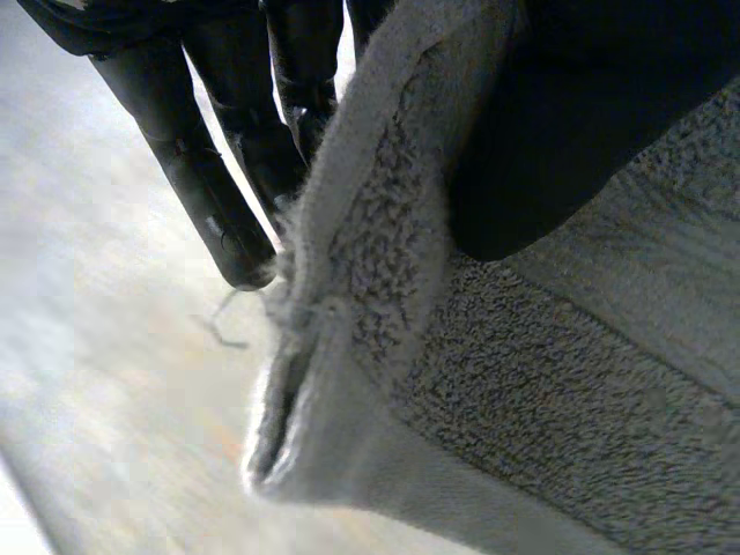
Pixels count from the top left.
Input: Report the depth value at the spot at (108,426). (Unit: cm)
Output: 57.5 centimetres
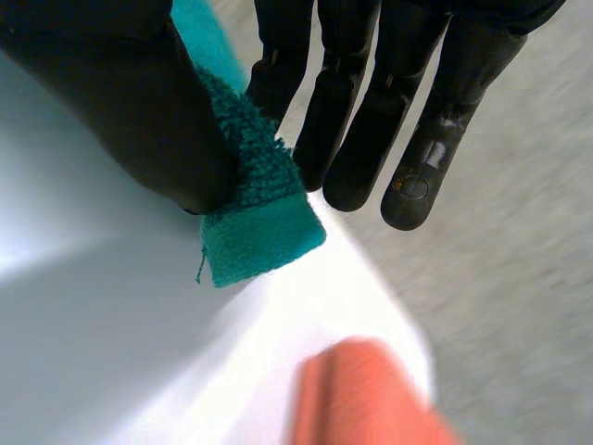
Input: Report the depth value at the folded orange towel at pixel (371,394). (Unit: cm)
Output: 25.0 centimetres
